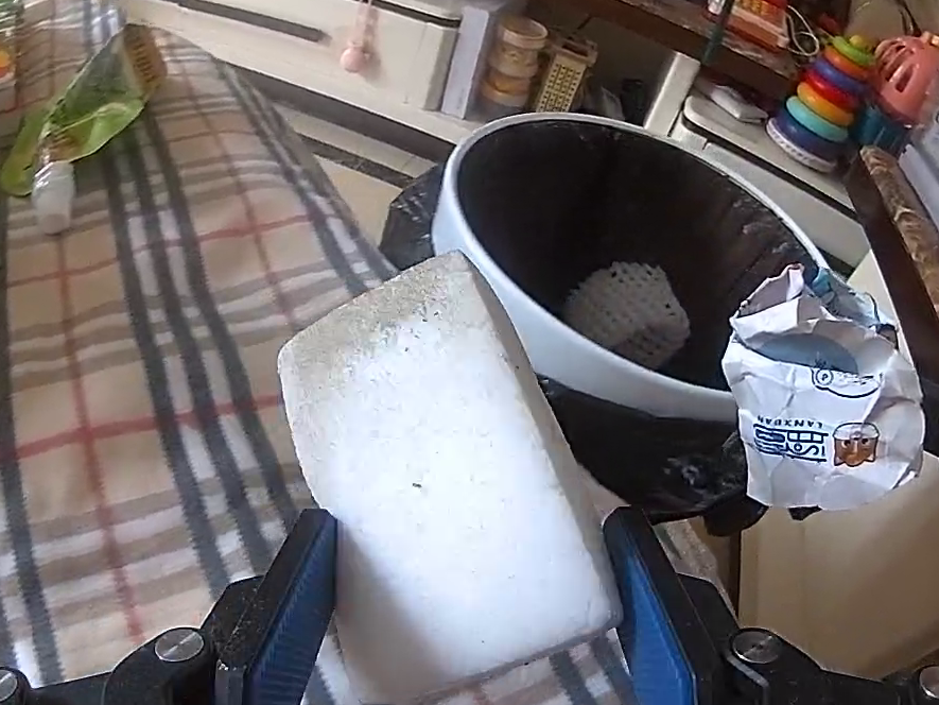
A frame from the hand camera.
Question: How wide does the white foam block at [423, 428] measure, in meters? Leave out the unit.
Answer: 0.044

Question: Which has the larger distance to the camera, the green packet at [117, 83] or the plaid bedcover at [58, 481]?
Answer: green packet

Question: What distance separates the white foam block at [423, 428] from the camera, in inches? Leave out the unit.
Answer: 4.5

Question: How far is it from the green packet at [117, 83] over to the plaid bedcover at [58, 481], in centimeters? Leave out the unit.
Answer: 21.8

